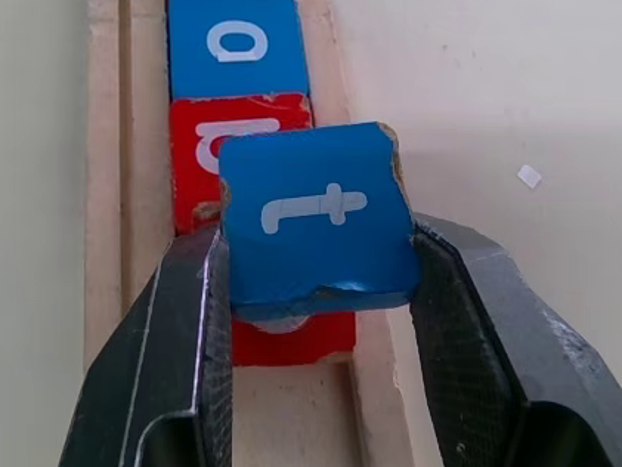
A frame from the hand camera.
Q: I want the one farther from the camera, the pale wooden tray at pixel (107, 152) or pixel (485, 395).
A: The pale wooden tray at pixel (107, 152)
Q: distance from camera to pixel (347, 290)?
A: About 8.9 centimeters
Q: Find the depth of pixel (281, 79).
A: About 13.5 centimeters
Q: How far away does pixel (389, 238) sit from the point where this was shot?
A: About 9.3 centimeters
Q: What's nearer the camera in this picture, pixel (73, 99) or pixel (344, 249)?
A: Pixel (344, 249)
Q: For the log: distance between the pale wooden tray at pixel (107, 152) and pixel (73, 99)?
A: About 2.1 centimeters
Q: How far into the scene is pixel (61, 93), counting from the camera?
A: About 13.5 centimeters
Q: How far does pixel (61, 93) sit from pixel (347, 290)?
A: About 9.0 centimeters
